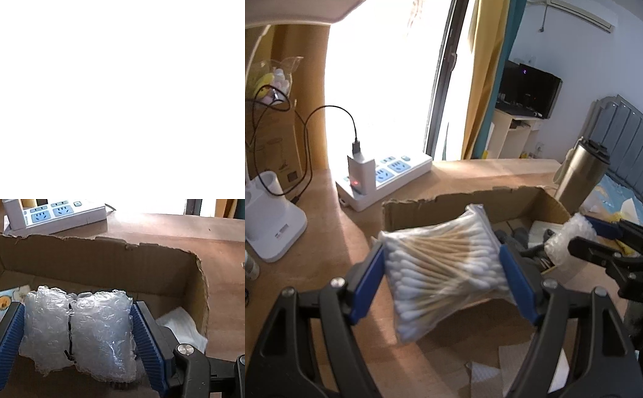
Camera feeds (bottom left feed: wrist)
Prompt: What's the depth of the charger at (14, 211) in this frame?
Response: 30.1 centimetres

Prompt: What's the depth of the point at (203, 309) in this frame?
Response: 17.8 centimetres

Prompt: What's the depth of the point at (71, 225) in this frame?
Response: 36.8 centimetres

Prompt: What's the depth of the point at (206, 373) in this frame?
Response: 7.5 centimetres

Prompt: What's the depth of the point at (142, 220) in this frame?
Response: 38.7 centimetres

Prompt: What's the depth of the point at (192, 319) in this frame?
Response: 19.9 centimetres

